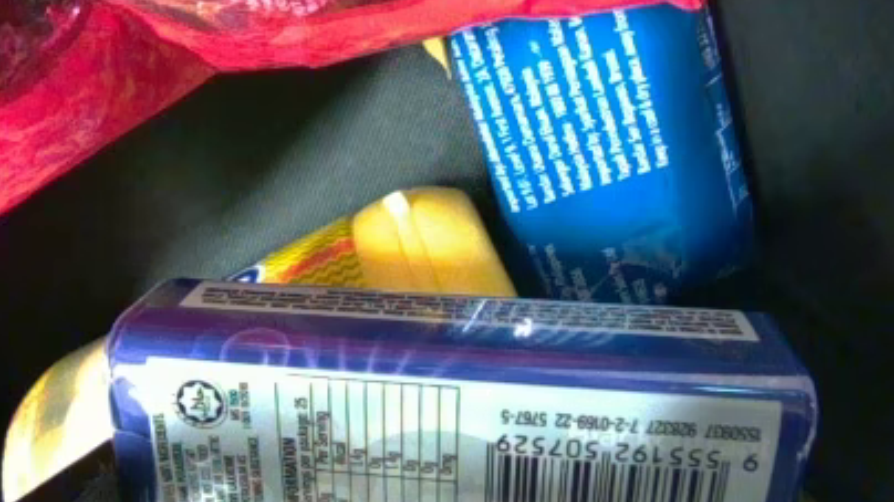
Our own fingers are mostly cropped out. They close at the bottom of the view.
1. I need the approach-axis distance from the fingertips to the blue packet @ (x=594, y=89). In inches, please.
1.5
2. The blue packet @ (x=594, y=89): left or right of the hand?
right
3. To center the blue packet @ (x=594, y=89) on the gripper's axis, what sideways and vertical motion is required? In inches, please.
right 1.0; up 1.8
